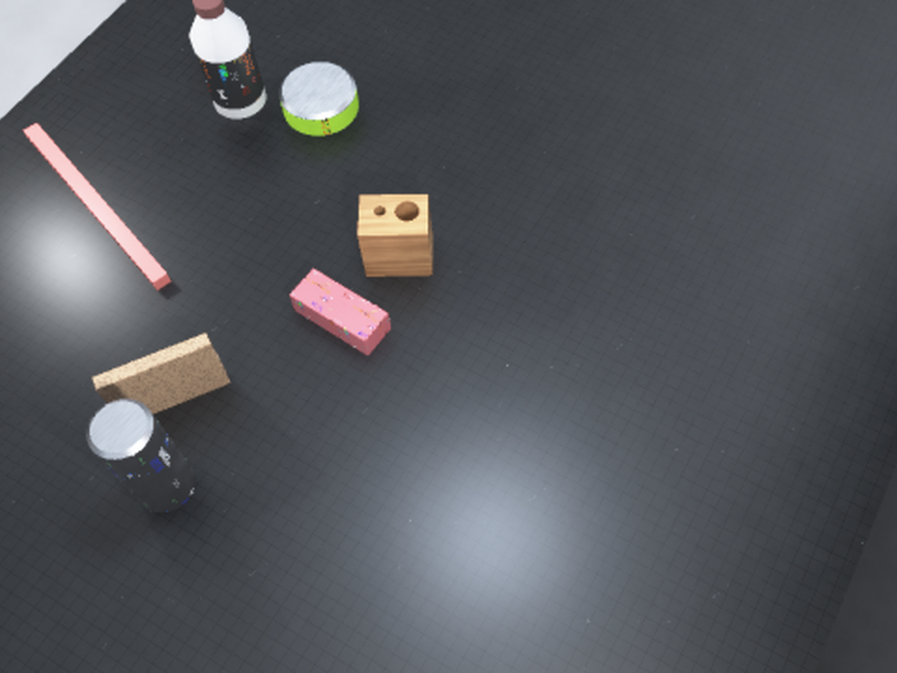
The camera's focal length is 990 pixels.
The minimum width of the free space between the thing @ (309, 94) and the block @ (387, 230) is 146 millimeters.
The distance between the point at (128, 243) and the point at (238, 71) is 219 millimeters.
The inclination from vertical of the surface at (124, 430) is 90°.
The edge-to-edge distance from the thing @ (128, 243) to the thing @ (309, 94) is 212 millimeters.
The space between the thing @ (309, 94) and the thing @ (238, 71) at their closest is 24 millimeters.
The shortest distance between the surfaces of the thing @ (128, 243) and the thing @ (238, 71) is 164 millimeters.
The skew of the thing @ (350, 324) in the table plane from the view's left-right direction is 35°.
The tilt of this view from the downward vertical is 29°.
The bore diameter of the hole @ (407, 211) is 24 millimeters.
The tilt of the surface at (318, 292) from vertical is 90°.
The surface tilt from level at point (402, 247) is 90°.
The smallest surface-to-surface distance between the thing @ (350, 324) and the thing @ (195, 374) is 91 millimeters.
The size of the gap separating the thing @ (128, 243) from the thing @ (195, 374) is 120 millimeters.
